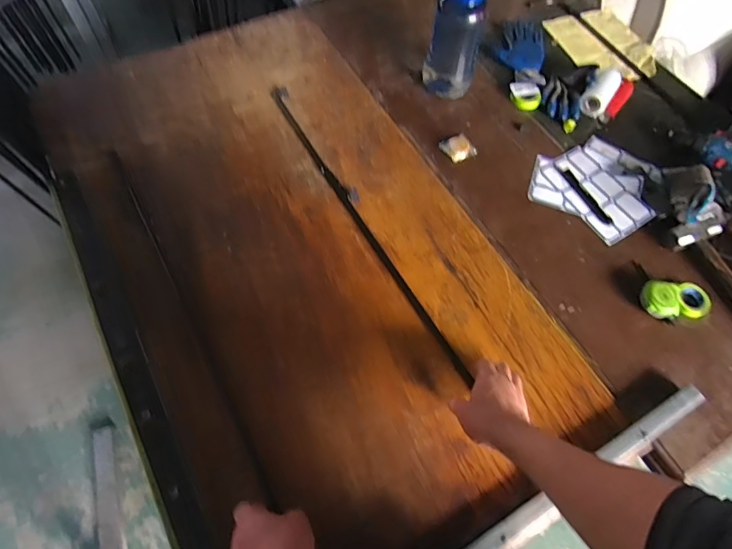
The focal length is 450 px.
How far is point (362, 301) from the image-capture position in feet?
2.524

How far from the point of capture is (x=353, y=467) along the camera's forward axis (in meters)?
0.646

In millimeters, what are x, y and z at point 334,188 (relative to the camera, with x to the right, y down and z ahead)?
(-58, -166, 876)

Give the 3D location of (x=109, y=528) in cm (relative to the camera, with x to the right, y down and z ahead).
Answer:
(-69.2, 68.9, 126.0)

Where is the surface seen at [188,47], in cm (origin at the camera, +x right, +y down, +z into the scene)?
(-41.3, -52.9, 108.1)

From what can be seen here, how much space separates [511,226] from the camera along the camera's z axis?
837 millimetres

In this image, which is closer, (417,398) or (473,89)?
(417,398)

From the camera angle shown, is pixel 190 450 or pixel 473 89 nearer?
pixel 190 450

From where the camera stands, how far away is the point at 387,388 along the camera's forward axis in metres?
0.698

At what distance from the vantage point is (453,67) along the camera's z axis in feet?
3.129

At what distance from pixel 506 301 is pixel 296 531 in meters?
0.476

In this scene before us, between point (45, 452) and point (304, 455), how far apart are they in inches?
44.61

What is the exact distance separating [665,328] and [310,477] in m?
0.624

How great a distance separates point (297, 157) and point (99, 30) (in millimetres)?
1598

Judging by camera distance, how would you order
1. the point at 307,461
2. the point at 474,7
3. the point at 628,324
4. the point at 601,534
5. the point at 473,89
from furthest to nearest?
the point at 473,89, the point at 474,7, the point at 628,324, the point at 307,461, the point at 601,534

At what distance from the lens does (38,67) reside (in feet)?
5.206

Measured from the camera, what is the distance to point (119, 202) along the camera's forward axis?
0.829 metres

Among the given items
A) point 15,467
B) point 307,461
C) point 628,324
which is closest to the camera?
point 307,461

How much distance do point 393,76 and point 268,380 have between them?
0.728 m

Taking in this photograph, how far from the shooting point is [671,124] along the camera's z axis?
3.061 feet

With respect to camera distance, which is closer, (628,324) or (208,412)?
(208,412)

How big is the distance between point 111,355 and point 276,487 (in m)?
0.322

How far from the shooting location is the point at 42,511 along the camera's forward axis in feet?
4.257
